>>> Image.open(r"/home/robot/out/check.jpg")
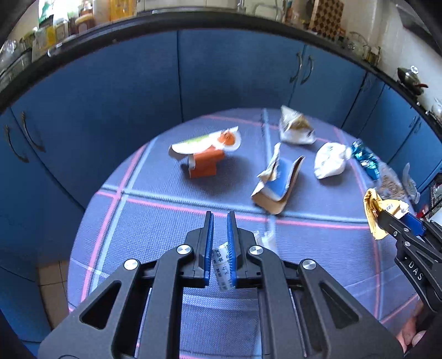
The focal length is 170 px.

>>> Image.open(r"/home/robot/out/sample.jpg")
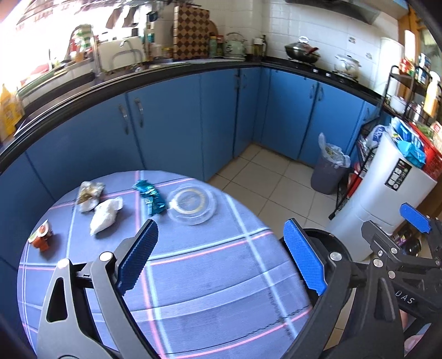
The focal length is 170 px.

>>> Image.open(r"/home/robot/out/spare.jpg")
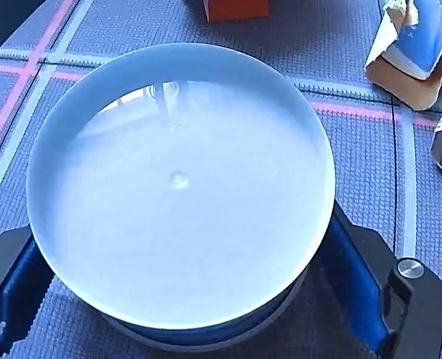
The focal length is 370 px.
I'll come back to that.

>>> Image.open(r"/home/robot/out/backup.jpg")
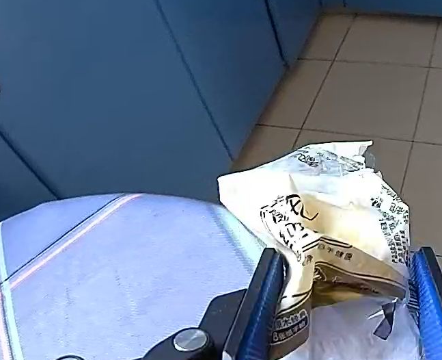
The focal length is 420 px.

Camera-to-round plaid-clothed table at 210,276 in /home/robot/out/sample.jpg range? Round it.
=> about 21 centimetres
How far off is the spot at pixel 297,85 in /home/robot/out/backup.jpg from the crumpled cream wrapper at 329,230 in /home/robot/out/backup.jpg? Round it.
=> about 115 centimetres
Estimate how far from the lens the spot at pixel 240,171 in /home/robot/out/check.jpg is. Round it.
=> about 20 centimetres
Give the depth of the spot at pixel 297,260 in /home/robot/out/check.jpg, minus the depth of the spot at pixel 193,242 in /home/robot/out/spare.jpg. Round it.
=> 6 centimetres
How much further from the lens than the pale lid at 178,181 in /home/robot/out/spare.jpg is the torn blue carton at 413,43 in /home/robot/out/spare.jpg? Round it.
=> about 6 centimetres
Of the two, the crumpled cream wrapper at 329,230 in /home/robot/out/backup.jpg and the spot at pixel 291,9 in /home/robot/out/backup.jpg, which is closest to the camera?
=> the crumpled cream wrapper at 329,230 in /home/robot/out/backup.jpg
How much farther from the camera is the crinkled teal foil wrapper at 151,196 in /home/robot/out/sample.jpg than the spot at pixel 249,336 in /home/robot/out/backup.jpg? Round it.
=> 20 centimetres
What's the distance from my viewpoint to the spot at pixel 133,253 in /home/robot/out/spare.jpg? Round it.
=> about 8 centimetres
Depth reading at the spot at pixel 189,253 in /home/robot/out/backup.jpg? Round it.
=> about 22 centimetres
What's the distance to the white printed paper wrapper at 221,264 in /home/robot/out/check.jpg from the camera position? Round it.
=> about 9 centimetres
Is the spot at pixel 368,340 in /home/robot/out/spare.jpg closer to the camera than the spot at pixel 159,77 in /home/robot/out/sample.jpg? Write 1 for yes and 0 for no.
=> 1
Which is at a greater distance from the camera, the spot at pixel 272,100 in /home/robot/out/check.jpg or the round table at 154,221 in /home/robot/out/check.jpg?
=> the spot at pixel 272,100 in /home/robot/out/check.jpg
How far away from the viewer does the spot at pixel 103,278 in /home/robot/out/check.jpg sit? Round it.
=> about 11 centimetres
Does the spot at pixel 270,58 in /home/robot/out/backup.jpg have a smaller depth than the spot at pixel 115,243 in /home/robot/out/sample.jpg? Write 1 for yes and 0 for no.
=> 0
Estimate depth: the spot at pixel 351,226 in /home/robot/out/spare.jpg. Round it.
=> about 10 centimetres
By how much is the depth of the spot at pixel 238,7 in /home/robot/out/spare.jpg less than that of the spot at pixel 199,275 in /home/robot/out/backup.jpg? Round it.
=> 5 centimetres
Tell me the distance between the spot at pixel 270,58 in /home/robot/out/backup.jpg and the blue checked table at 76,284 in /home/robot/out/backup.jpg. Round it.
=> about 99 centimetres
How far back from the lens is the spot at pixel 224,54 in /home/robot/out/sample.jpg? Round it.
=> about 124 centimetres
